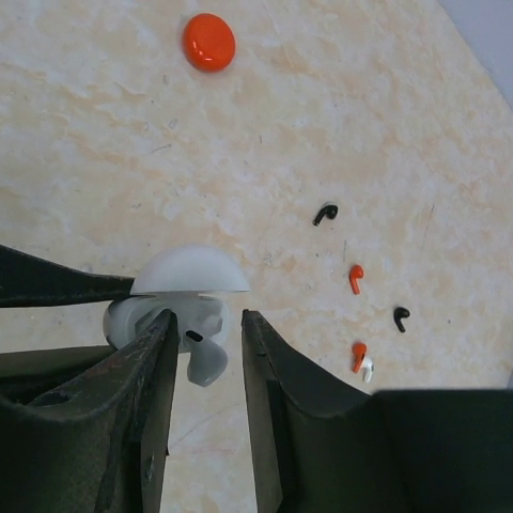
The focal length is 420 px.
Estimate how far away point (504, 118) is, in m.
0.613
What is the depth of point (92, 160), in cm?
33.3
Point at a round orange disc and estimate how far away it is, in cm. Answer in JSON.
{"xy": [207, 36], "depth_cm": 36.2}
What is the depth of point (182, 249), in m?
0.140
